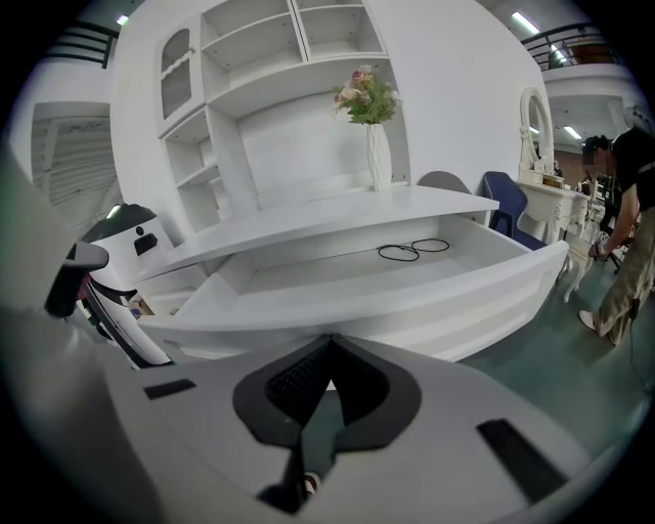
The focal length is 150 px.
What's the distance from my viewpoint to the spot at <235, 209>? Approximately 55.1 cm.
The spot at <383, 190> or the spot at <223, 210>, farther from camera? The spot at <223, 210>.
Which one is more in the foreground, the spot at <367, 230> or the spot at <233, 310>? The spot at <233, 310>.
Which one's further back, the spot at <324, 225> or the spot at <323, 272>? The spot at <323, 272>.
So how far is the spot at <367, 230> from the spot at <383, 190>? Approximately 19.1 cm.
